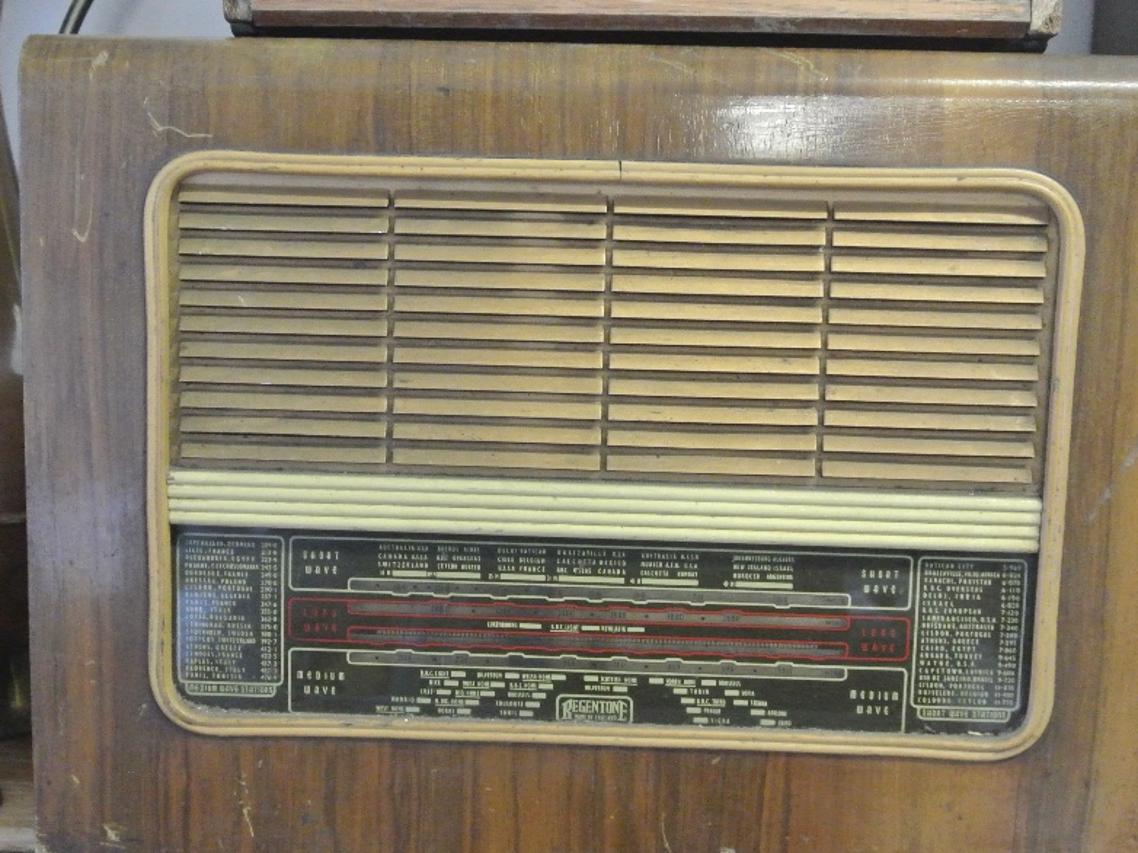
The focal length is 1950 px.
| dist the cream plastic bezel at pixel (617, 173) to the vintage radio at pixel (617, 459) | 12.8 centimeters. |
| spatial distance the horizontal grille slat at pixel (613, 332) to the ribbed plastic strip at pixel (604, 507) | 7.9 centimeters. |
| the cream plastic bezel z-depth | 86.7 centimeters. |
